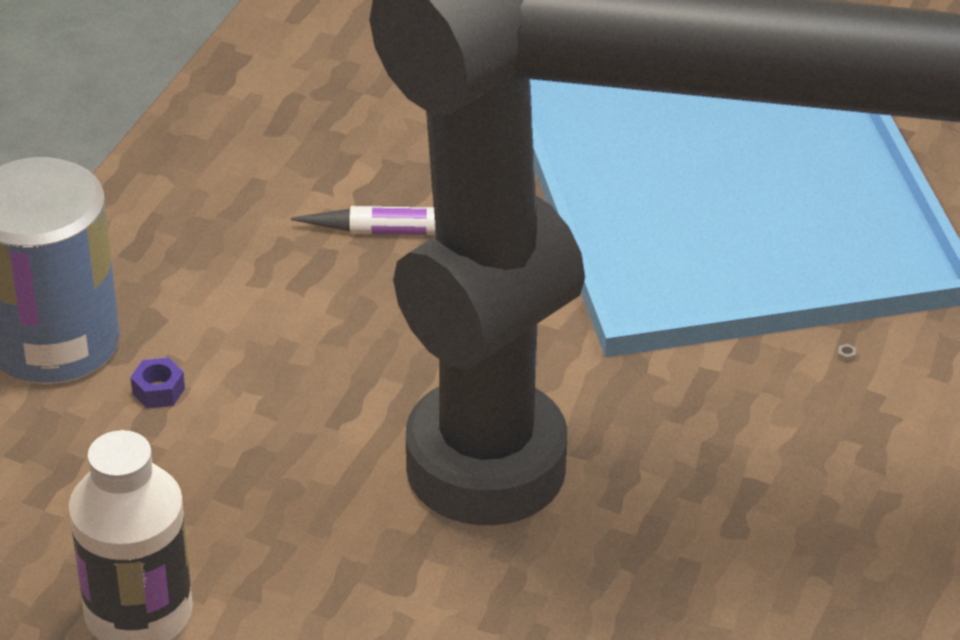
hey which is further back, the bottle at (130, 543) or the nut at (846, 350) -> The nut
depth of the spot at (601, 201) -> 5.0 ft
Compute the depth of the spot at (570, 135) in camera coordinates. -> 5.2 ft
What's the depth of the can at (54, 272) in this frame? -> 4.5 ft
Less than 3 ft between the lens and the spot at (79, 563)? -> Nope
